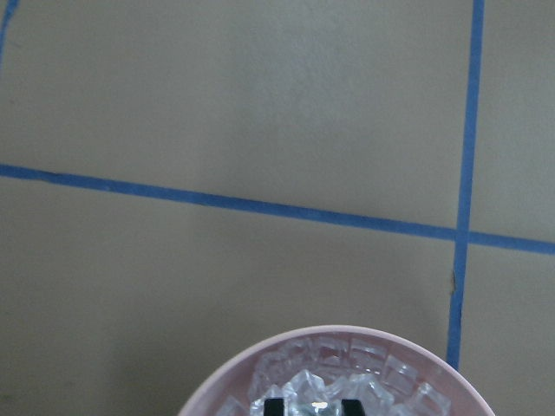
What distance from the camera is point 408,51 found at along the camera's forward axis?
346mm

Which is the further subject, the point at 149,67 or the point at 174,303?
the point at 149,67

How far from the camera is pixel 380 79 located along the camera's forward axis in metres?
0.342

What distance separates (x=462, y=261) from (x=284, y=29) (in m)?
0.245

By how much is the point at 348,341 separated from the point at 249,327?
3.28 inches

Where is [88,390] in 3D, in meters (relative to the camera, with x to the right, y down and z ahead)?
(-0.144, 0.140, 0.304)

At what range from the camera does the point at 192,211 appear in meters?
0.324

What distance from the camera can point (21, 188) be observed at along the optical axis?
0.325 meters

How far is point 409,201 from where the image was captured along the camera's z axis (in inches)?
12.90

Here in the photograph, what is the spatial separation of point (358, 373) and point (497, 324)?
134mm

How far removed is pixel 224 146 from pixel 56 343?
20.2 cm

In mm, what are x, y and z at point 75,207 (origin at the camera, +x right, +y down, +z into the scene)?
(-163, 1, 323)

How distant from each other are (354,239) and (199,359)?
153mm

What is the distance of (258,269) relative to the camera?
0.318 metres

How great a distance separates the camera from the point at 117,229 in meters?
0.321

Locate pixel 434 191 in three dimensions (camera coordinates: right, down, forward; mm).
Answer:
(128, -13, 329)

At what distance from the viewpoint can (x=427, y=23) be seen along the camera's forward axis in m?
0.349

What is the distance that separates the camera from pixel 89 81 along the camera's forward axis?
338 millimetres

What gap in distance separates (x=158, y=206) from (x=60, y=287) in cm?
9.8

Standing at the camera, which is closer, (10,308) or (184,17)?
(10,308)

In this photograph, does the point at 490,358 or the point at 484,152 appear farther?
the point at 484,152
